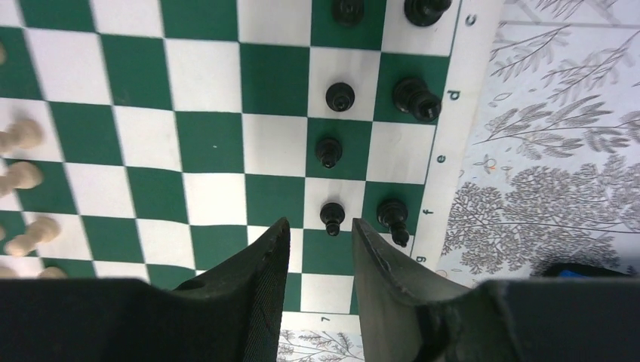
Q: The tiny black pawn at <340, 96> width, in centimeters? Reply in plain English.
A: The true width of the tiny black pawn at <340, 96> is 1.5 cm.
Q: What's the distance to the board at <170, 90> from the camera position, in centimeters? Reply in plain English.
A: The depth of the board at <170, 90> is 17.8 cm.
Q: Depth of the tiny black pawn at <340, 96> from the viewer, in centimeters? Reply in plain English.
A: The z-distance from the camera to the tiny black pawn at <340, 96> is 16.9 cm.
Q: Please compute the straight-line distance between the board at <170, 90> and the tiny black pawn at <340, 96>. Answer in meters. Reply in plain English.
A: The direct distance between the board at <170, 90> and the tiny black pawn at <340, 96> works out to 0.094 m.
